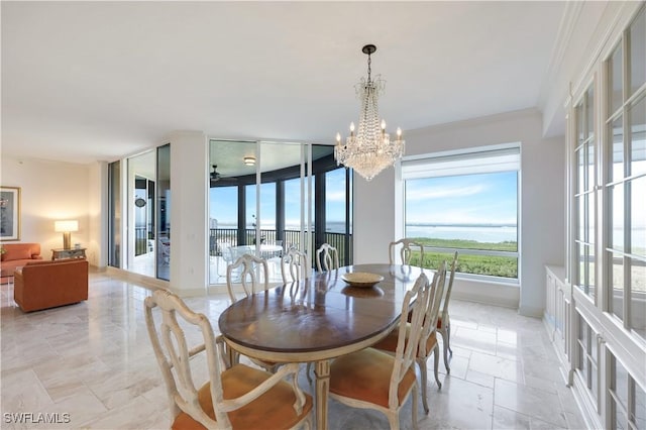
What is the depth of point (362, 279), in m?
2.531
